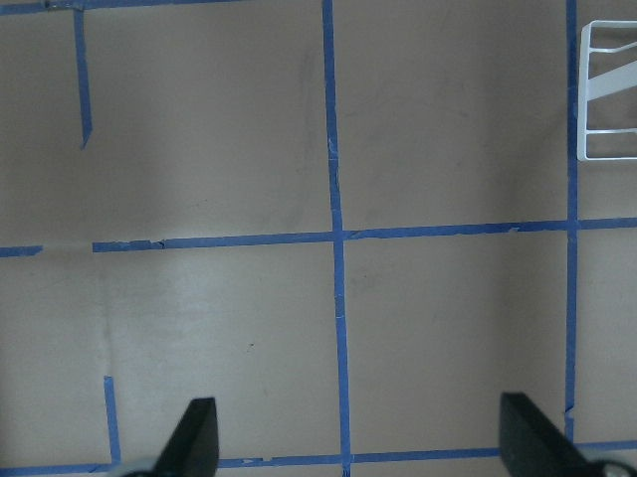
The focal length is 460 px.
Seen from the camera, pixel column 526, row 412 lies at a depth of 129 millimetres.
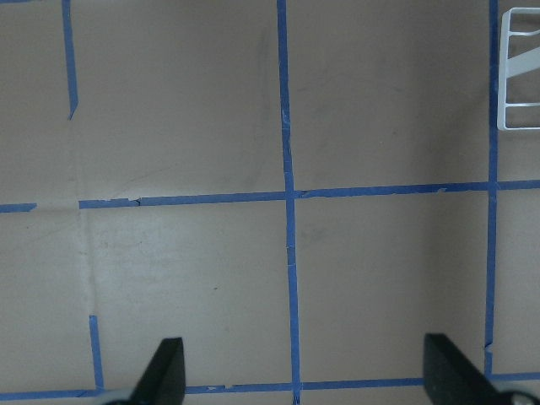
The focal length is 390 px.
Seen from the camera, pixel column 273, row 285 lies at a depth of 474 millimetres.
